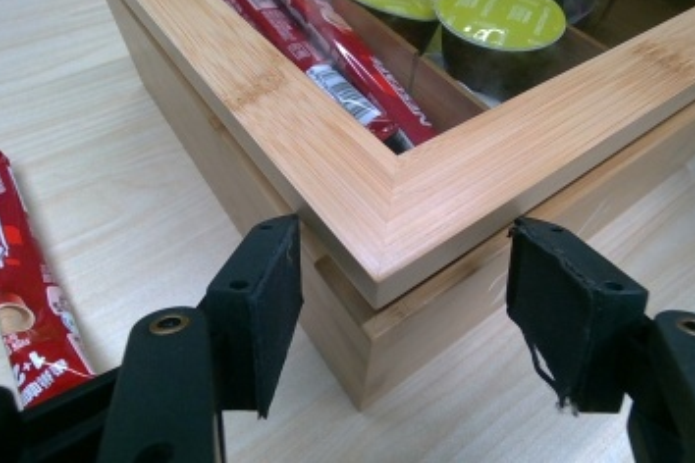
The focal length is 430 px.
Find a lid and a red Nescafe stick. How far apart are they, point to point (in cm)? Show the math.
Lid: pixel (501, 20), depth ≈ 16.8 cm
Red Nescafe stick: pixel (36, 324), depth ≈ 15.6 cm
Gap across the image ≈ 21.1 cm
Depth gap = 16.8 − 15.6 = 1.2 cm
Straight-line distance = √(gap across the image² + depth gap²) = √(21.1² + 1.2²) = 21.1 cm
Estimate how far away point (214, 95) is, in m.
0.11
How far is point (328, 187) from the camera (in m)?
0.09
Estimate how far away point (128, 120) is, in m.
0.24
